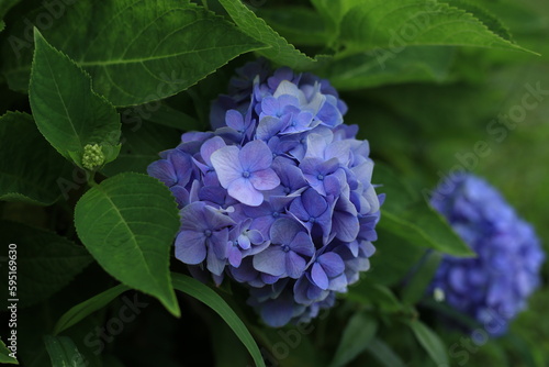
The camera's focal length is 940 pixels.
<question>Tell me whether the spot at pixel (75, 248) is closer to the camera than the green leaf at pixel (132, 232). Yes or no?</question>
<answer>no</answer>
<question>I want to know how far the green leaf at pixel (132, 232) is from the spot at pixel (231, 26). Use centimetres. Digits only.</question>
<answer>14.0</answer>
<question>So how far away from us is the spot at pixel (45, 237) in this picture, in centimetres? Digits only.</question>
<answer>62.6</answer>
